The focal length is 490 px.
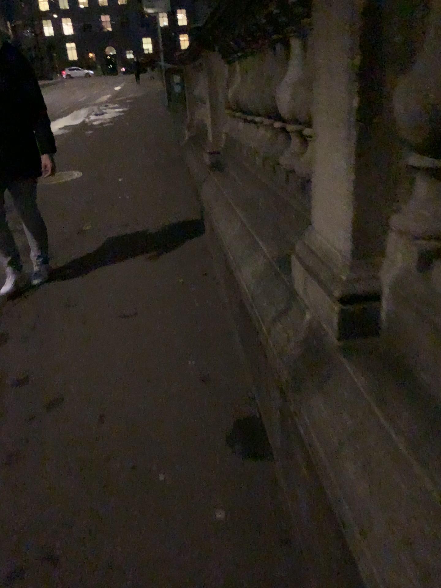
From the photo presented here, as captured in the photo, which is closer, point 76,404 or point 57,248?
point 76,404

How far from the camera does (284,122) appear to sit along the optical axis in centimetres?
227

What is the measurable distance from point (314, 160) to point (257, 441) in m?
1.04

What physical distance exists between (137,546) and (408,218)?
1.23 meters

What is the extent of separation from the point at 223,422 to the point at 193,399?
0.66ft

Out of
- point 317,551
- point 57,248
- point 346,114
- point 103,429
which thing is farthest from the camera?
point 57,248

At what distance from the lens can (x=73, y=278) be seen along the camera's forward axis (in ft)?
11.4

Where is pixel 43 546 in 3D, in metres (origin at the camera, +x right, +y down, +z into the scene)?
(-0.55, 0.80, 1.51)

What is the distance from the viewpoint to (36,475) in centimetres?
180

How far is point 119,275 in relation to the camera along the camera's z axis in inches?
135

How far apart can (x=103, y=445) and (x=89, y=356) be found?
696mm

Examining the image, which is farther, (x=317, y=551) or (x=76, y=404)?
(x=76, y=404)

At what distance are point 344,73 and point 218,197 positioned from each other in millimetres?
2242

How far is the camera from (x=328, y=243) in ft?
4.18

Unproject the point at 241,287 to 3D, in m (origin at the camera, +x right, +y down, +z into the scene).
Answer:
(0.09, 0.00, 2.02)

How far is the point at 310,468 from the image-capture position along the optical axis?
1163 mm

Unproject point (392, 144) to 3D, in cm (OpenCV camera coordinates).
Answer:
(36, -30, 102)

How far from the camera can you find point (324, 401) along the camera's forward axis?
3.70ft

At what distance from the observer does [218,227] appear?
9.15 ft

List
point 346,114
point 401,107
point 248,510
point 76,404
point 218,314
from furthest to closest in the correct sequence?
point 218,314
point 76,404
point 248,510
point 346,114
point 401,107

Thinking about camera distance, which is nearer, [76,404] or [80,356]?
[76,404]

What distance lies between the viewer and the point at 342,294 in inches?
47.4

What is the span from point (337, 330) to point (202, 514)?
800 millimetres
